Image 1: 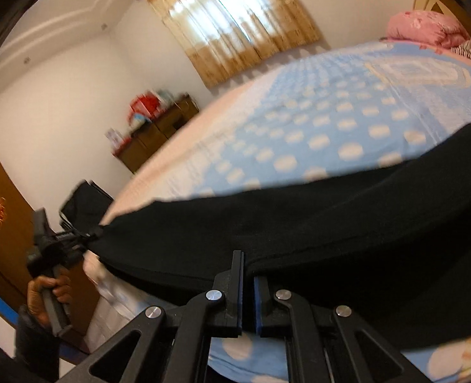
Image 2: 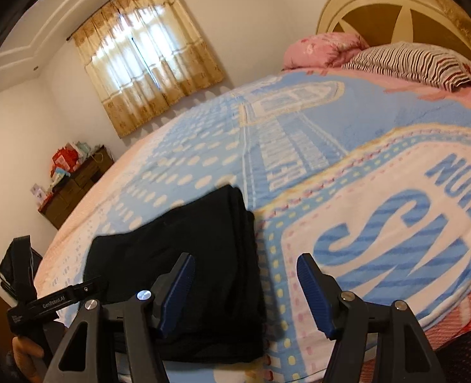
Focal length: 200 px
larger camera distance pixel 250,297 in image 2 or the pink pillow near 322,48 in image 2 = pink pillow near 322,48 in image 2
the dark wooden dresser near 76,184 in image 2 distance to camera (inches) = 65
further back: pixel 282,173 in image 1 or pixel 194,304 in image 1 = pixel 282,173 in image 1
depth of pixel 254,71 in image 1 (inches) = 79
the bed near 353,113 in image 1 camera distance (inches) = 10
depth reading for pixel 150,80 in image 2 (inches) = 74
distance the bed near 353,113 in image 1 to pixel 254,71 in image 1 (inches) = 86
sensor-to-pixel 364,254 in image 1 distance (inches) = 3
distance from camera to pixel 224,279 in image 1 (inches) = 3
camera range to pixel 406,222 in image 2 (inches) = 4
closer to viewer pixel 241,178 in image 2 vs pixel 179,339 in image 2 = pixel 179,339 in image 2
